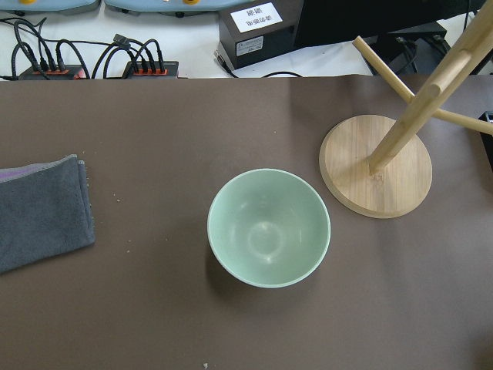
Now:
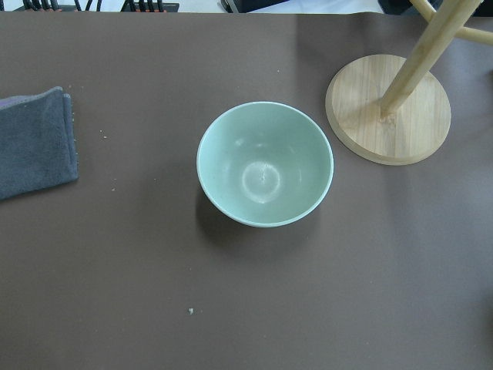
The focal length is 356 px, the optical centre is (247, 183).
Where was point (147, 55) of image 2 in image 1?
[154, 120]
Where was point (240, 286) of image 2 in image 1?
[250, 340]
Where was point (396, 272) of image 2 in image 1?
[390, 320]
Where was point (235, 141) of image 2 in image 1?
[240, 205]
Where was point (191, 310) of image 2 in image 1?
[205, 365]
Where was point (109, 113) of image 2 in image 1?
[121, 177]
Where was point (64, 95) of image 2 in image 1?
[79, 162]
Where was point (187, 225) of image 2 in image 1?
[198, 283]
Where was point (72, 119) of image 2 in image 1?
[87, 184]
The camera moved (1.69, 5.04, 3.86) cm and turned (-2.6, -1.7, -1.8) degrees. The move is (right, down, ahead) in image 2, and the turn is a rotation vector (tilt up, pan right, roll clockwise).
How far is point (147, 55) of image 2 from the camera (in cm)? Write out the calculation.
In image 1: (154, 120)
Lens distortion: small
Corrected for the turn = (154, 120) rotated by (2.6, 1.7, 1.8) degrees = (167, 101)
Parallax in y = 101 - 55 = 46 px
Pixels from centre = 101 - 183 = -82 px
Depth = (focal length * move down - pixels from centre * move ahead) / parallax = (356 * 5.04 - (-82) * 3.86) / 46 = (1794.24 - (-316.52)) / 46 = 2110.76 / 46 = 45.9 cm
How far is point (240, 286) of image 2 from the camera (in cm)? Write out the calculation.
In image 1: (250, 340)
Lens distortion: small
Corrected for the turn = (250, 340) rotated by (2.6, 1.7, 1.8) degrees = (256, 321)
Parallax in y = 321 - 286 = 35 px
Pixels from centre = 321 - 183 = 138 px
Depth = (focal length * move down - pixels from centre * move ahead) / parallax = (356 * 5.04 - 138 * 3.86) / 35 = (1794.24 - 532.68) / 35 = 1261.56 / 35 = 36.0 cm
